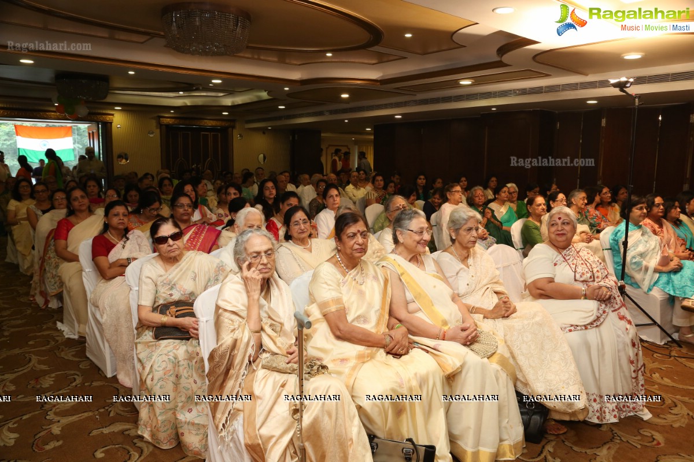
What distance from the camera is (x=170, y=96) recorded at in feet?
39.1

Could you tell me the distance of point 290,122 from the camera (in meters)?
12.5

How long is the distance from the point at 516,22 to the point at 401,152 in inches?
321

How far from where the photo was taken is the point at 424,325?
2.79 m

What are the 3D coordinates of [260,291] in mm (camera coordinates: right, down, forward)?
(-406, 287, 2395)

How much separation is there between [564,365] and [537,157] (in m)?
7.07

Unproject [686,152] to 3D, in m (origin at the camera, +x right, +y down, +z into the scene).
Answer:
(5.45, -1.27, 8.18)

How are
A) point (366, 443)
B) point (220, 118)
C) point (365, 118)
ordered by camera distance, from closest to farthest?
point (366, 443) < point (365, 118) < point (220, 118)

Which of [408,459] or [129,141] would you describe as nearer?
[408,459]

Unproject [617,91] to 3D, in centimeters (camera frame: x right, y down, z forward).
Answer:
(370, -191, 698)

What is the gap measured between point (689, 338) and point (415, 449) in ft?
11.6

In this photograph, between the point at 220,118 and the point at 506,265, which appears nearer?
the point at 506,265

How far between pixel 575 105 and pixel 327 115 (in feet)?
16.8

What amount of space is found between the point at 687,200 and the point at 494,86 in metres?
3.29

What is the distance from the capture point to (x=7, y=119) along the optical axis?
38.5 feet

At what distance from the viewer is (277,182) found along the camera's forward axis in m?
8.72

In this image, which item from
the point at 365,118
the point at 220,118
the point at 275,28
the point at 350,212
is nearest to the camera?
the point at 350,212

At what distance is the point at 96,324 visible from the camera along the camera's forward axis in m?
3.78

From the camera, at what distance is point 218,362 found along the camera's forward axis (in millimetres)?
2213

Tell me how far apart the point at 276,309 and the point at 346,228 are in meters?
0.56

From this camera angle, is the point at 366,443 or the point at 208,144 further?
the point at 208,144

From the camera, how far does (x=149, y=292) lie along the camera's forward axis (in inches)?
115

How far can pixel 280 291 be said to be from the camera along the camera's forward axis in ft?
8.13
